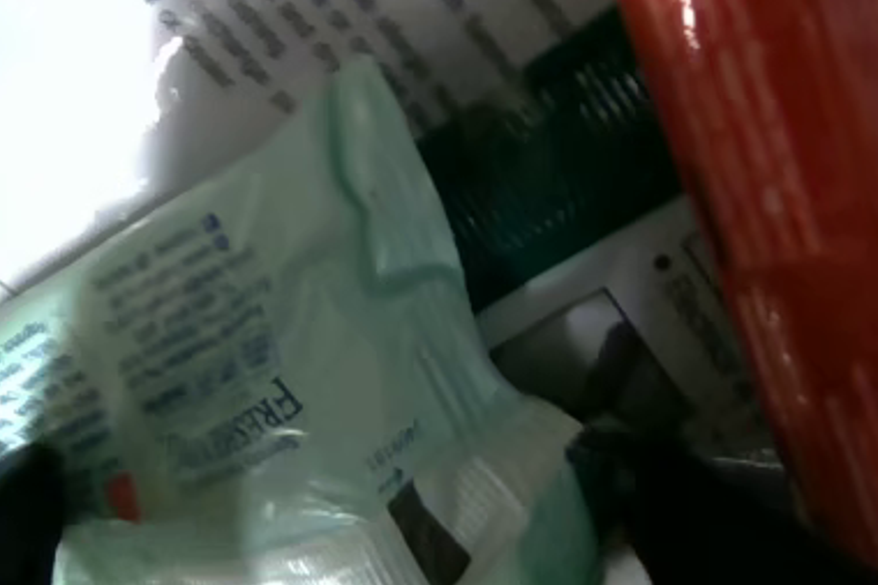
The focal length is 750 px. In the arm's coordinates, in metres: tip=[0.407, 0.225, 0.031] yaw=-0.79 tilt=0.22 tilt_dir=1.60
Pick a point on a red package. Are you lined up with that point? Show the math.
Red package: at (826, 151)
Spot straight below the gripper: (338, 486)
Error right in the picture ≈ 0.044 m
Error up in the picture ≈ 0.047 m
Picture right, in the arm's axes = (cos(yaw), sin(yaw)) = (cos(-0.79), sin(-0.79)) = (0.704, -0.710)
Picture up, in the arm's axes = (-sin(yaw), cos(yaw)) = (0.710, 0.704)
Move = error right * picture right + error up * picture up = 0.044 * (0.704, -0.710) + 0.047 * (0.710, 0.704) = (0.064, 0.002) m
Goal = tip + move = (0.407, 0.225) + (0.064, 0.002) = (0.471, 0.227) m
Distance to move = sqrt(0.064^2 + 0.002^2) = 0.064 m
Lined up (within 0.02 m)? 0.064 >= 0.02, so no
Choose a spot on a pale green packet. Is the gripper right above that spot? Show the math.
Pale green packet: at (271, 405)
Spot straight below the gripper: (338, 486)
Error right in the picture ≈ -0.004 m
Error up in the picture ≈ 0.018 m
Picture right, in the arm's axes = (cos(yaw), sin(yaw)) = (cos(-0.79), sin(-0.79)) = (0.704, -0.710)
Picture up, in the arm's axes = (-sin(yaw), cos(yaw)) = (0.710, 0.704)
Move = error right * picture right + error up * picture up = -0.004 * (0.704, -0.710) + 0.018 * (0.710, 0.704) = (0.010, 0.016) m
Goal = tip + move = (0.407, 0.225) + (0.010, 0.016) = (0.417, 0.241) m
Distance to move = sqrt(0.010^2 + 0.016^2) = 0.019 m
Lined up (within 0.02 m)? 0.019 < 0.02, so yes
